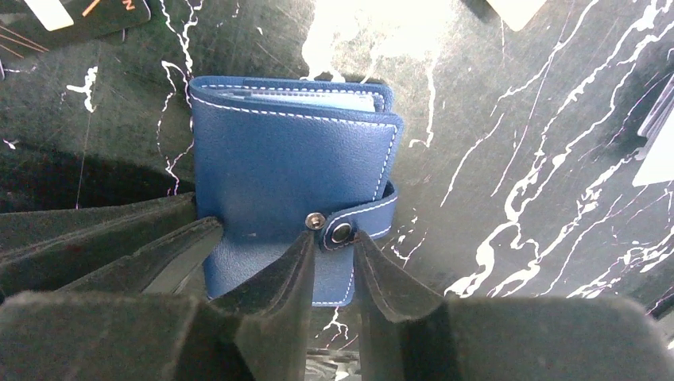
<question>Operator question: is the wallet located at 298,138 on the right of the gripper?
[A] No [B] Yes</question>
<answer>[A] No</answer>
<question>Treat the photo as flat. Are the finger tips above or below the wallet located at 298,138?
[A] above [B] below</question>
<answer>[B] below</answer>
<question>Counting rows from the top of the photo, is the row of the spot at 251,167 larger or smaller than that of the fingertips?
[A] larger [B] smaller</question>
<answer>[B] smaller</answer>
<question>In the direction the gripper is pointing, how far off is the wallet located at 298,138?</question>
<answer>0.014m</answer>
